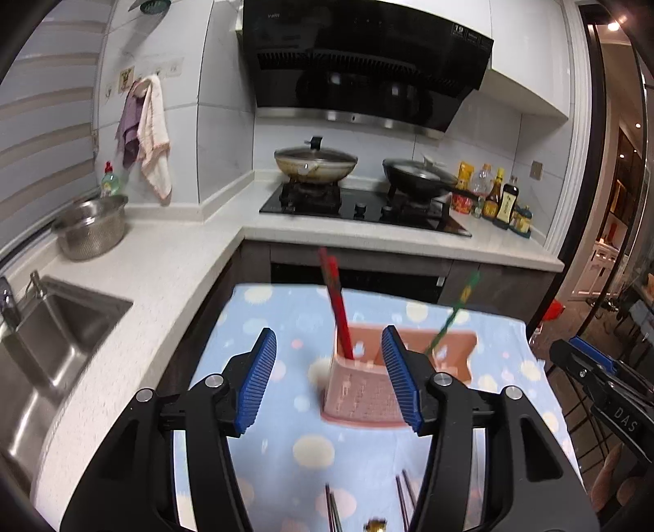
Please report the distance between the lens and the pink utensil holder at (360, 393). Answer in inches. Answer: 10.2 inches
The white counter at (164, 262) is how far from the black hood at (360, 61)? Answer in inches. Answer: 36.3 inches
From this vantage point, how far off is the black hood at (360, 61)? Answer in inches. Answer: 27.7 inches
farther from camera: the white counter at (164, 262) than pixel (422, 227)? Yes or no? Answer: No
